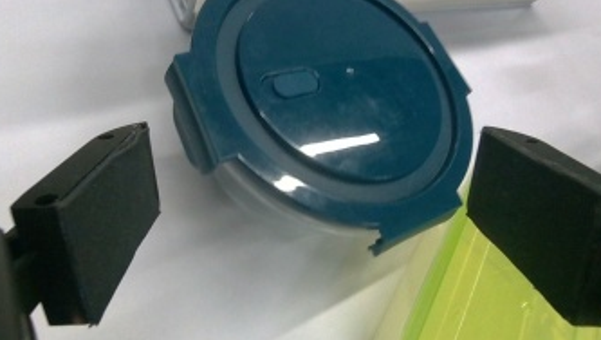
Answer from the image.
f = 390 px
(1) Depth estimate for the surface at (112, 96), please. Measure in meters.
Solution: Looks like 0.208 meters.
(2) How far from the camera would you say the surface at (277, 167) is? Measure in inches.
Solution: That's 6.0 inches.
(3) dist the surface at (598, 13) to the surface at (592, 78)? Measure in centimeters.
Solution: ~14.6 centimeters
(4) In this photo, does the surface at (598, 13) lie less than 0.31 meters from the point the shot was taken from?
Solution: nope
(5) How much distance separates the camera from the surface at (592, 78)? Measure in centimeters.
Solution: Roughly 42.1 centimeters.
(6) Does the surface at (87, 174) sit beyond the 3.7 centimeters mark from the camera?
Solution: yep
